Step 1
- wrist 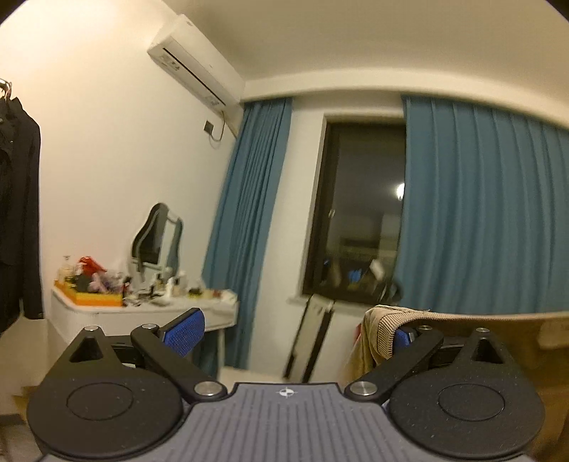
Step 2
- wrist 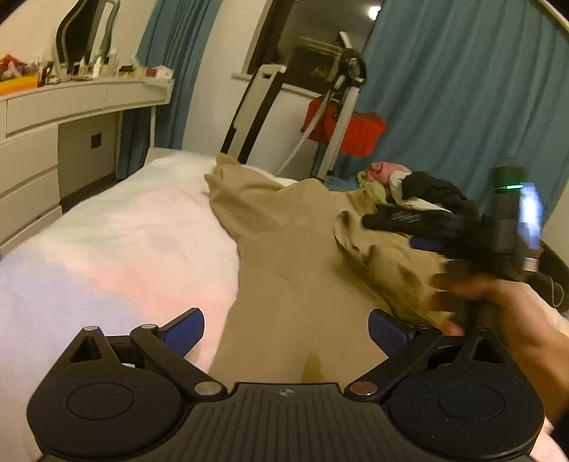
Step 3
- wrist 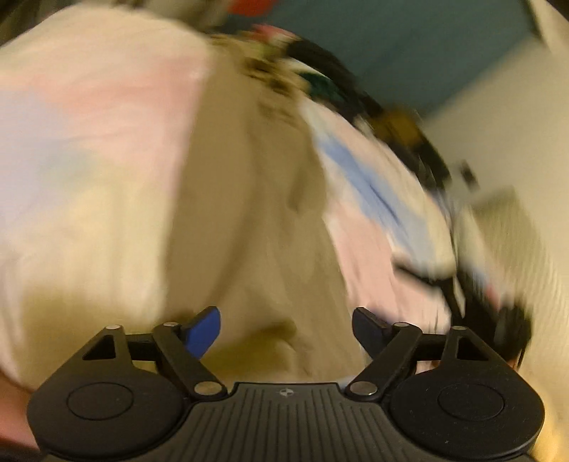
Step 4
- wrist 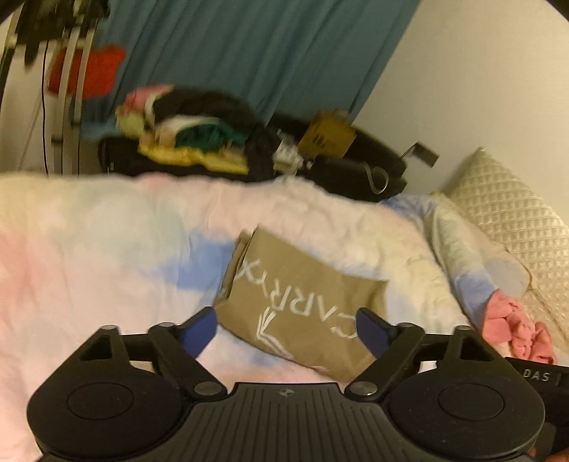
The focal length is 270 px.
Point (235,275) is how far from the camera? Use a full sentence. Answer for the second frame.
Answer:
The distance between the camera and point (235,275) comes out to 0.31m.
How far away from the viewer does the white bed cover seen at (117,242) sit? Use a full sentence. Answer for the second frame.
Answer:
From the lens, the white bed cover seen at (117,242) is about 0.27m away.
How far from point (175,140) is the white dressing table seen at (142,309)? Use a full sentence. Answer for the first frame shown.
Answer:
Taking depth into account, the white dressing table seen at (142,309) and point (175,140) are 1.26m apart.
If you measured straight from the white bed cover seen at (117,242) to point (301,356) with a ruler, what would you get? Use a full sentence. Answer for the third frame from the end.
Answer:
In the real scene, the white bed cover seen at (117,242) and point (301,356) are separated by 0.25m, point to point.
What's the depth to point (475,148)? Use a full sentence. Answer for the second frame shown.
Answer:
Measured from the camera, point (475,148) is 1.22m away.
